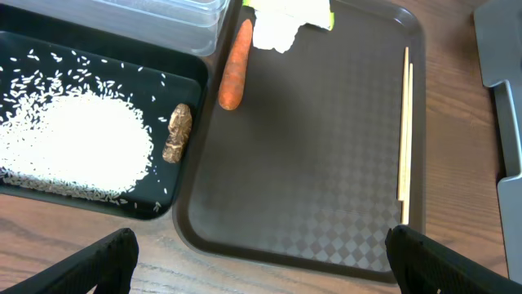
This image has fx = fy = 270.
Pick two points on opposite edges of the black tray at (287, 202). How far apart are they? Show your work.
True size: about 29.6 cm
Opposite edges: (212, 113), (424, 149)
Size in the image = sqrt((424 - 212)^2 + (149 - 113)^2) = 215 px
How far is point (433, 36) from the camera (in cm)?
43.3
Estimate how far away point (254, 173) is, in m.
0.319
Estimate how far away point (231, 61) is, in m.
0.349
